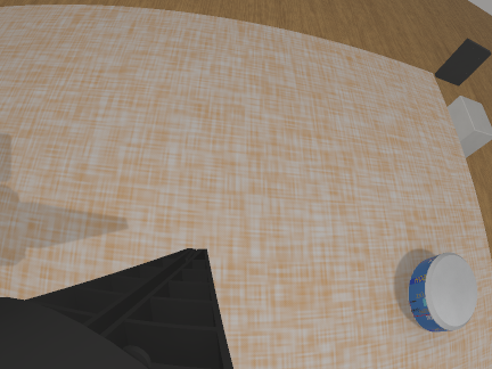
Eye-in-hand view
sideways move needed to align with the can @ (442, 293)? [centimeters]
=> 21 centimeters to the right
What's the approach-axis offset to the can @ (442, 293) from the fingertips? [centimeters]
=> Around 9 centimeters
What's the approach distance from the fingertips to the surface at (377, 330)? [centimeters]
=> Around 10 centimeters
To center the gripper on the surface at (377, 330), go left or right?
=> Right
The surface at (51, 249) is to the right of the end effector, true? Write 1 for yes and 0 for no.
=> 0
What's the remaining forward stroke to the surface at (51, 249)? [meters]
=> Around 0.05 meters
